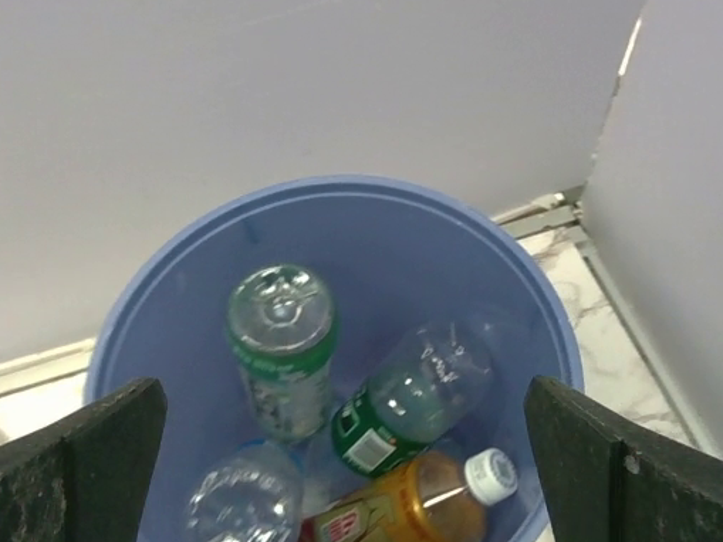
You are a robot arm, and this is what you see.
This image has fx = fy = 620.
To line up with the blue bin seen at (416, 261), the gripper must shift right.
Looking through the camera, the blue bin is about 393 millimeters away.
